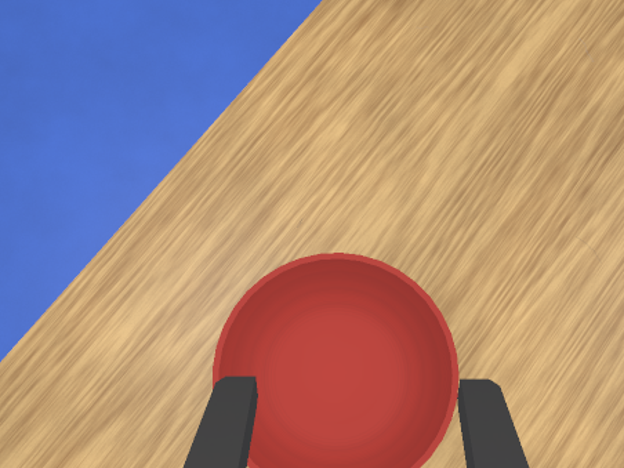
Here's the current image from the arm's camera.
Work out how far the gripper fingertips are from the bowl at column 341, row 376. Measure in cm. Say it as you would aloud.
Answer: Twenty-three centimetres
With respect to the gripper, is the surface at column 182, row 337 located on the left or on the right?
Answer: Left
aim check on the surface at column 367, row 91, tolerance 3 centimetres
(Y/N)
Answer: N
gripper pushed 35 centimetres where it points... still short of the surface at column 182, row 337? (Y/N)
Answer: N
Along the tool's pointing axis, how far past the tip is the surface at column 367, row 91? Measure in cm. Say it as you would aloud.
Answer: Twenty-eight centimetres
